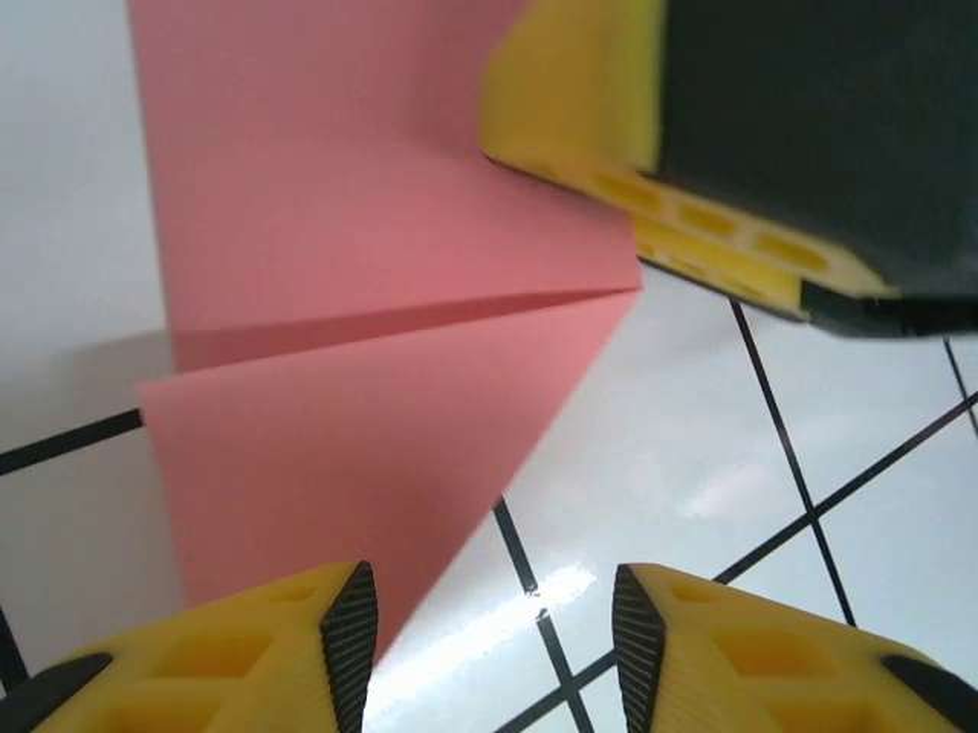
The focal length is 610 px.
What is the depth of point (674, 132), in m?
0.069
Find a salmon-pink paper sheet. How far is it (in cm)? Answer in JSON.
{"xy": [391, 304], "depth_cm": 12.7}
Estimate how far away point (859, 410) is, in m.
0.210
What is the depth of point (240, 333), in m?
0.129
